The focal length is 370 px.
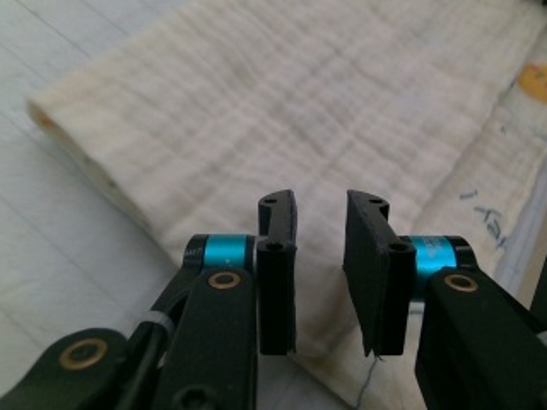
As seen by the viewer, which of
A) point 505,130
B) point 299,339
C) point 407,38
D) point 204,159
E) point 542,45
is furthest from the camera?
point 542,45

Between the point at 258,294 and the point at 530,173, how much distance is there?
0.158 m

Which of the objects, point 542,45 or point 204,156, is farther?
point 542,45

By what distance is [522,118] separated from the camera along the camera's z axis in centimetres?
18.7

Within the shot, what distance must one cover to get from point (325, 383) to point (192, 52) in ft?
0.464

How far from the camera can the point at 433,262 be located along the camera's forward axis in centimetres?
7.6

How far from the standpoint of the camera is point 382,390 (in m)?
0.112

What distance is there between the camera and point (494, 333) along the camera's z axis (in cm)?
5.5

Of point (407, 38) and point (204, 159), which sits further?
point (407, 38)

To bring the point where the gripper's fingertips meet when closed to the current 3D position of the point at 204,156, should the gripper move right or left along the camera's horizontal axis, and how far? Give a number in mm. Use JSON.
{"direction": "left", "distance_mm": 39}

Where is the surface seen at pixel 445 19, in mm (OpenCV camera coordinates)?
(102, -110, 216)

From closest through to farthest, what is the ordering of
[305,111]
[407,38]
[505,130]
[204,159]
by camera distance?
1. [204,159]
2. [305,111]
3. [505,130]
4. [407,38]

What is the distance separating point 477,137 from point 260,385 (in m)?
0.148

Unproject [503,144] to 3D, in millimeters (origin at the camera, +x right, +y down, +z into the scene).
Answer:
(111, -29, 175)

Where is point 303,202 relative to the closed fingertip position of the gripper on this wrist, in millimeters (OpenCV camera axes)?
(-2, -8, 25)

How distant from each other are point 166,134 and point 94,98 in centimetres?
3.1

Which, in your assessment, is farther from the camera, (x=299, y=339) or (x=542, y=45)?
(x=542, y=45)

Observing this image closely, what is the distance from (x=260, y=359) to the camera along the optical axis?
110 mm

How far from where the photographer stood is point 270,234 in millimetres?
79

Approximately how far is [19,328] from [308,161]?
0.107 meters

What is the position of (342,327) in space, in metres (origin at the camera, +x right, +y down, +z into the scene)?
(0.022, 0.039, 0.119)

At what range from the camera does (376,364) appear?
0.378 feet

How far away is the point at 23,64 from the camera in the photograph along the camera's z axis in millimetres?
143

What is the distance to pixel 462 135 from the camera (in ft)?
0.564

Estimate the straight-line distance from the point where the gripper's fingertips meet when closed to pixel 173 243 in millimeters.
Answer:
46

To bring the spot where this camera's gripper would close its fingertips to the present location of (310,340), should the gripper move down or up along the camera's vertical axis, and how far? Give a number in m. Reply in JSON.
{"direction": "down", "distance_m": 0.035}

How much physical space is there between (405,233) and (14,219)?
5.01 inches
